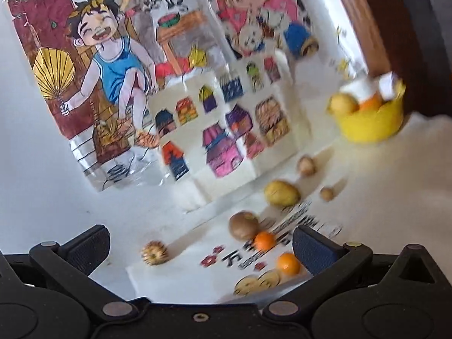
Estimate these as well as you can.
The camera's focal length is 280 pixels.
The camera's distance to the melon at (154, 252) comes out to 52.7 cm.
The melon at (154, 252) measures 5.2 cm across.
